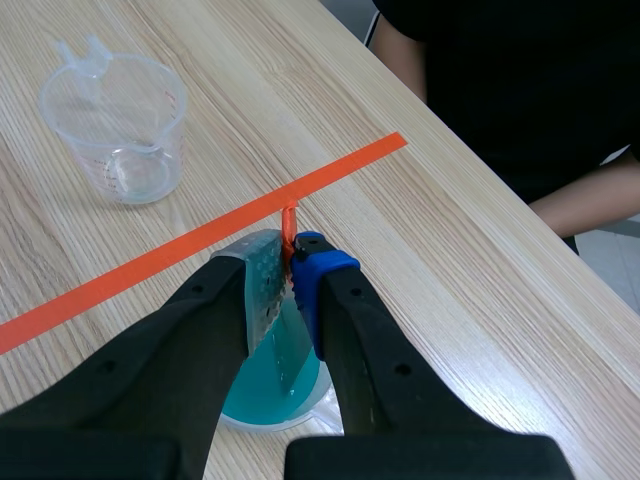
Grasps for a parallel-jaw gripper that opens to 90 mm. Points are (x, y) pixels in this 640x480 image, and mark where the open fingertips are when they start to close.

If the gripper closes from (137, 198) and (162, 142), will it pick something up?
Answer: No

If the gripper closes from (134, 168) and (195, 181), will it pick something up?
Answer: No

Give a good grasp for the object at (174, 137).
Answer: [[136, 142], [214, 159]]

